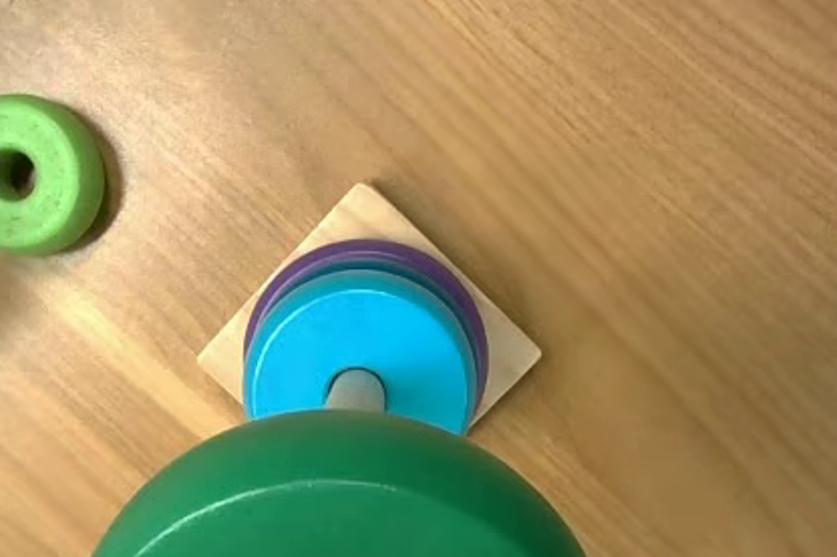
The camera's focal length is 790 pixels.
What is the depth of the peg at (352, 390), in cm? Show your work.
Physical size ≈ 1.3 cm
Endpoints: (330, 390), (383, 390)
Size in the image = 383 - 330 = 53 px
Distance = focal length · physical size / size in the image = 790 · 1.3 / 53 = 19.4 cm
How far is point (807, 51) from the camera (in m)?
0.251
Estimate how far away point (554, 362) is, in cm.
27.9
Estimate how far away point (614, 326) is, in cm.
27.5
